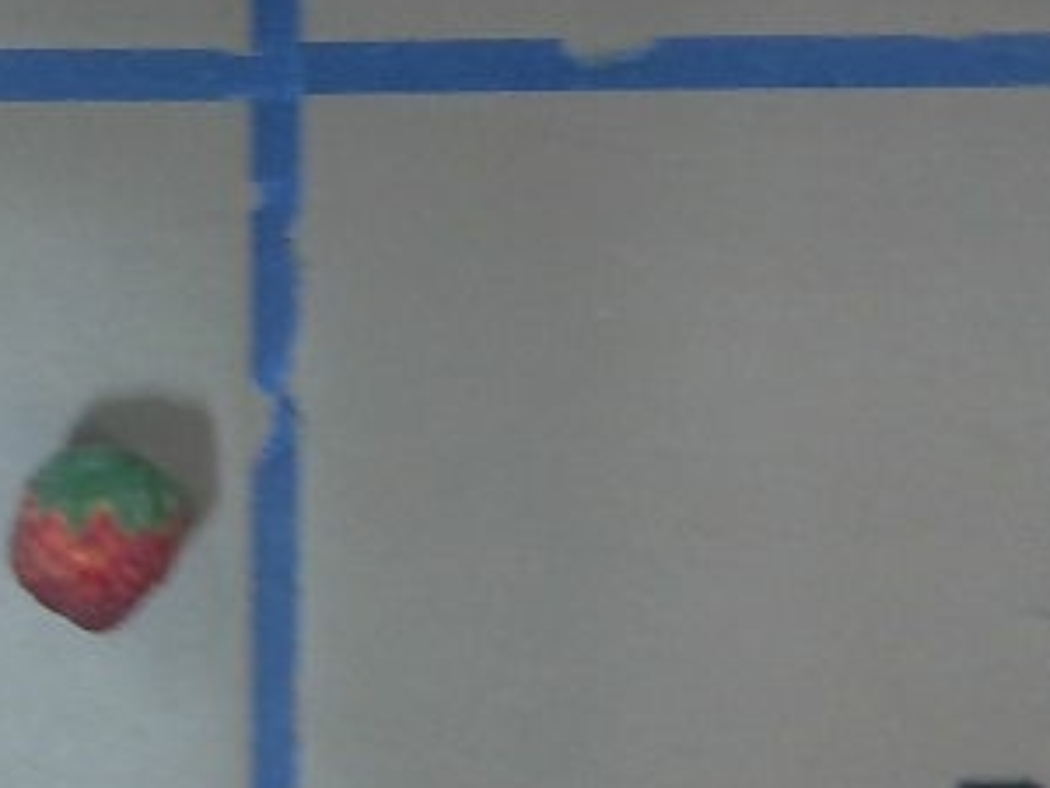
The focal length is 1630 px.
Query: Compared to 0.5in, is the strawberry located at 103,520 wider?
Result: yes
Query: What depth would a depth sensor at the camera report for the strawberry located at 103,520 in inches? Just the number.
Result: 11.6
